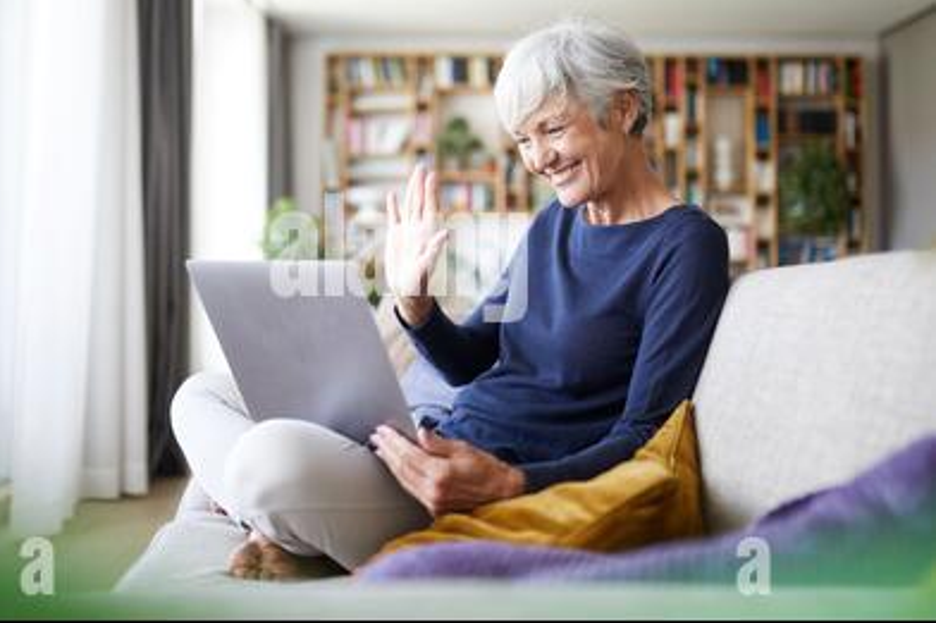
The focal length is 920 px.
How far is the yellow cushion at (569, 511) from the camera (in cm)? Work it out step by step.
Edges: (383, 554), (693, 407)
Physical size ≈ 29.9 cm
Size in the image = √((693 - 383)² + (554 - 407)²) = 343 px
Distance = focal length · physical size / size in the image = 920 · 29.9 / 343 = 80.2 cm
